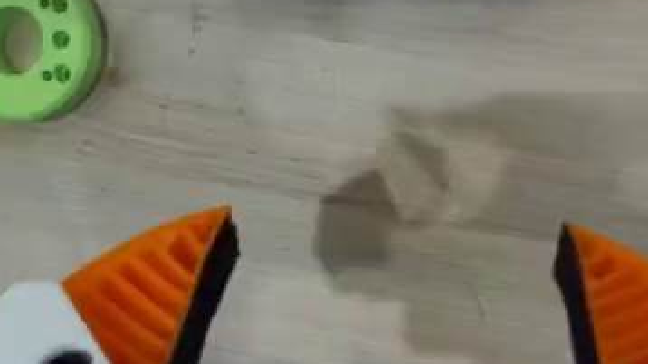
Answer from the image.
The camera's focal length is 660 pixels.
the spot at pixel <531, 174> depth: 35.8 cm
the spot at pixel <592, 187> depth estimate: 35.3 cm
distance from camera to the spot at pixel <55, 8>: 38.4 cm
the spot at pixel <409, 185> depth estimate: 37.0 cm
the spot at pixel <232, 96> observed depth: 38.4 cm
